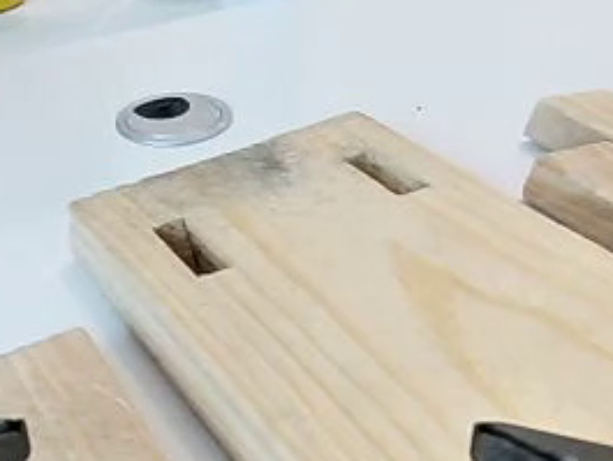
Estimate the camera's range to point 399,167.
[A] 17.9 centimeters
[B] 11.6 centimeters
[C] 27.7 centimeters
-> C
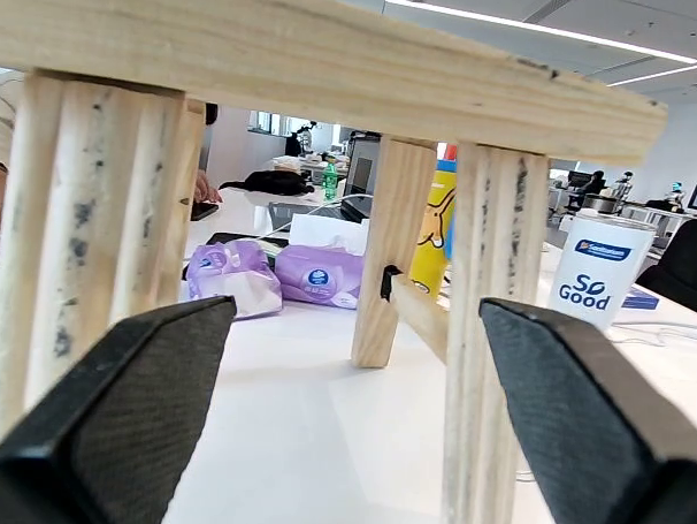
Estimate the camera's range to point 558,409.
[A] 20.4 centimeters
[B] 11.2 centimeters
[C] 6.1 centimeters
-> C
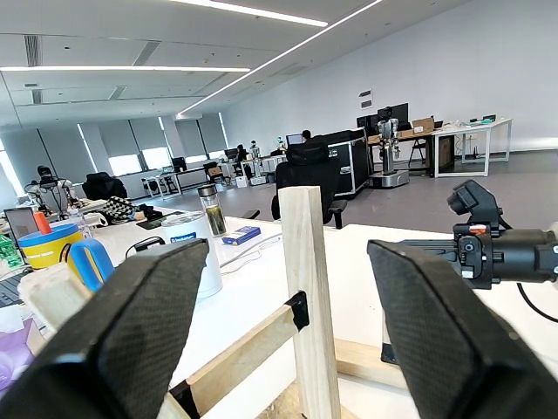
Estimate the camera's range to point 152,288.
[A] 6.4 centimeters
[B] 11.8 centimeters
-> A
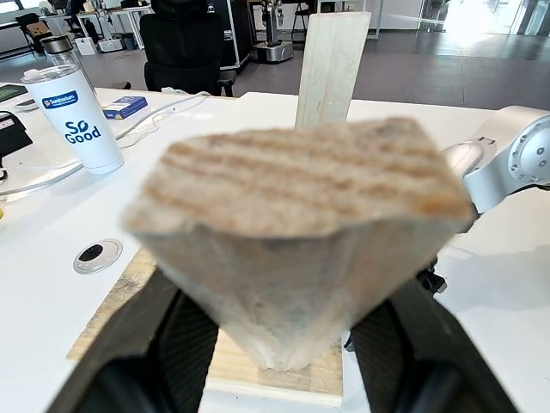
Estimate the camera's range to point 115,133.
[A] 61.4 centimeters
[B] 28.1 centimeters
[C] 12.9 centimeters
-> A
